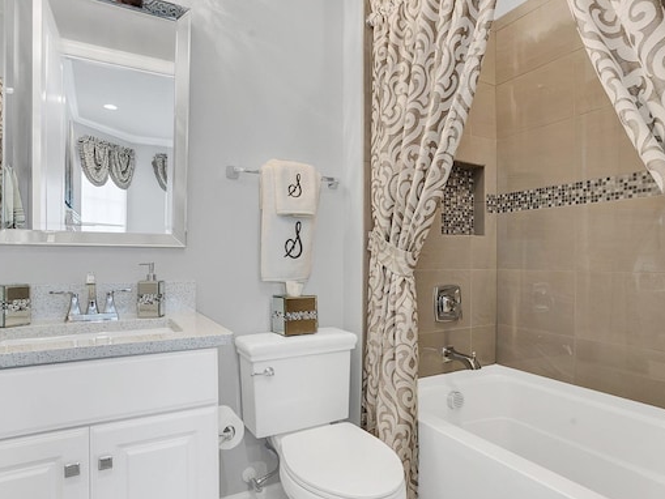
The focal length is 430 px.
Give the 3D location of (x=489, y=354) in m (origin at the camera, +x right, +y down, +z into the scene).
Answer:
(0.90, 0.61, 2.47)

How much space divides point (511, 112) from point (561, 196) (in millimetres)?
582

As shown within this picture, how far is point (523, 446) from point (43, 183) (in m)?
2.39

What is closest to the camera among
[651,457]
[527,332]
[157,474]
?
[157,474]

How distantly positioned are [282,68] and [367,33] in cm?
44

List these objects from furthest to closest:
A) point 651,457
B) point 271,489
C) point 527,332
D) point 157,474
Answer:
point 527,332 → point 271,489 → point 651,457 → point 157,474

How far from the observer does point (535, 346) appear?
7.48 ft

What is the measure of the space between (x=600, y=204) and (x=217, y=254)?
1.76m

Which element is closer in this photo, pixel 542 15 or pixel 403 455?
pixel 403 455

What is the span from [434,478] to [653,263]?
1.28 meters

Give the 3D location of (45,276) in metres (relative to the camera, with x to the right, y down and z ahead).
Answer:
(-1.05, 0.10, 1.61)

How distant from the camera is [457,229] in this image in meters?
2.47

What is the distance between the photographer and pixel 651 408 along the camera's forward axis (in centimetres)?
174

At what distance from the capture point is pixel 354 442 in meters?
1.64

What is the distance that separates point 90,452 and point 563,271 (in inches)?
82.8

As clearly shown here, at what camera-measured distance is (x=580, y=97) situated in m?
2.07

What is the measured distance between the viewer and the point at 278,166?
192cm

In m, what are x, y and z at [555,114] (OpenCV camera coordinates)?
(1.13, -0.68, 2.18)

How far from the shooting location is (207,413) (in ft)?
4.27

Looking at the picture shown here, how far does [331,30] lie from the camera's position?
2177mm

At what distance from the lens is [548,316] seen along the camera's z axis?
2224 millimetres

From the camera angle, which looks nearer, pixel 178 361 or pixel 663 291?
pixel 178 361

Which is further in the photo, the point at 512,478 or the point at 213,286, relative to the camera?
the point at 213,286
